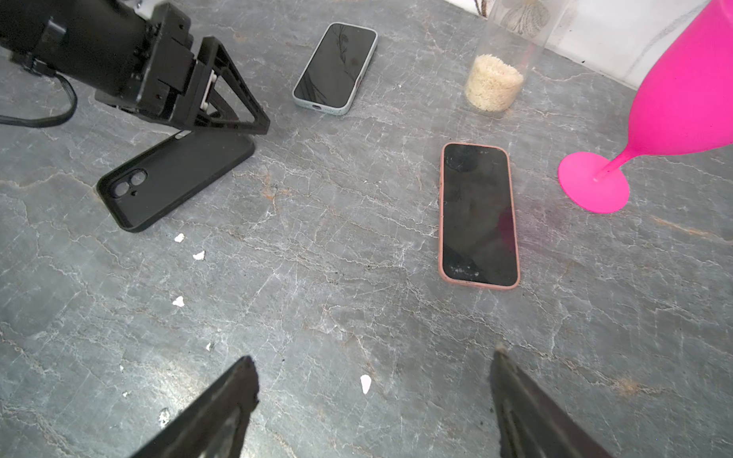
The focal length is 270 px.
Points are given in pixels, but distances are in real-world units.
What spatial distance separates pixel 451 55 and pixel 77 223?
48.1cm

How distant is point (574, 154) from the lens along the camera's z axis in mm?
307

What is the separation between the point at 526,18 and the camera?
0.785 ft

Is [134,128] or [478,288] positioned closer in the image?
[478,288]

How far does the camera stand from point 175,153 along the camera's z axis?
1.009ft

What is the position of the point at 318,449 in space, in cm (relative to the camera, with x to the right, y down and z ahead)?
(-3.6, 15.5, 20.9)

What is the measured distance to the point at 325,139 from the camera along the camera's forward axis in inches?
12.50

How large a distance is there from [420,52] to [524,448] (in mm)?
421

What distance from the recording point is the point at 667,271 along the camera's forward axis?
257 millimetres

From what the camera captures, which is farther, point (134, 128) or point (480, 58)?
point (134, 128)

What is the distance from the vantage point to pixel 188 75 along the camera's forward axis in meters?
0.186

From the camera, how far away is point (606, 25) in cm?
35.5

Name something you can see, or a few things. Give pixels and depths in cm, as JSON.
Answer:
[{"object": "salmon-pink shell", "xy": [479, 214], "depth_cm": 26.9}, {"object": "pale blue-grey shell", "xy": [335, 69], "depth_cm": 34.7}, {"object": "grey marbled tabletop", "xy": [352, 319], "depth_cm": 24.2}]

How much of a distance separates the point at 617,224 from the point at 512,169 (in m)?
0.115

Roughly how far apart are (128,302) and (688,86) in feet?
1.505

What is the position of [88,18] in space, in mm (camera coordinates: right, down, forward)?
(-164, -116, 157)

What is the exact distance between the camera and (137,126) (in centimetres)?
32.5

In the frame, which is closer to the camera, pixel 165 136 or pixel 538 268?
pixel 538 268
